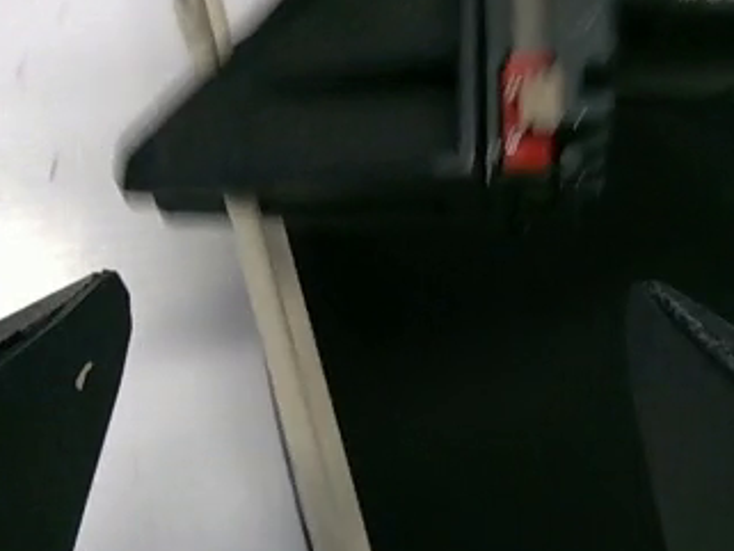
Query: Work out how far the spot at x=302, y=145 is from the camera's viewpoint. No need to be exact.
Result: 7 inches
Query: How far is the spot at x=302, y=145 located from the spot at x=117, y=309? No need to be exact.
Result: 2 inches
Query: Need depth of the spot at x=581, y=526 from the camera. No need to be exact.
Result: 14 inches
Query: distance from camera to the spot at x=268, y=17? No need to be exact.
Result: 7 inches
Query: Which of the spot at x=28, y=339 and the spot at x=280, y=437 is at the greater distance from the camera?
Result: the spot at x=280, y=437
